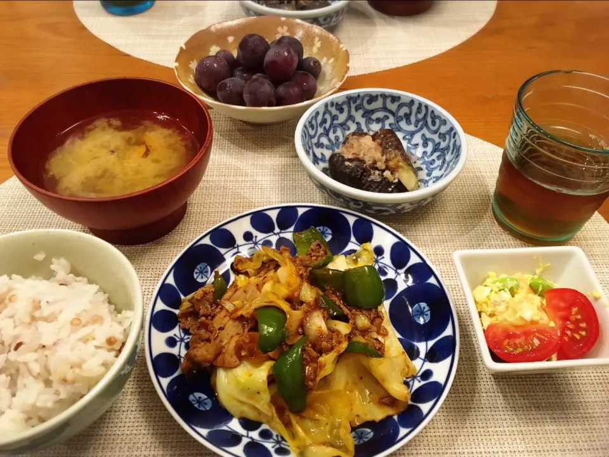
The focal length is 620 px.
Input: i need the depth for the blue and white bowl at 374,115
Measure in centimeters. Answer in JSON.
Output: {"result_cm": 46.5}
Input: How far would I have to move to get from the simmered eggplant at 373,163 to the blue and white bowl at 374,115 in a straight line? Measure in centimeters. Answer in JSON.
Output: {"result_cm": 6.1}
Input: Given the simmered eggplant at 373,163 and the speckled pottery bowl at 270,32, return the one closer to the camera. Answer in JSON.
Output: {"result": "simmered eggplant"}
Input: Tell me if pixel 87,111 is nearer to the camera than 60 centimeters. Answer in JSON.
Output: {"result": true}
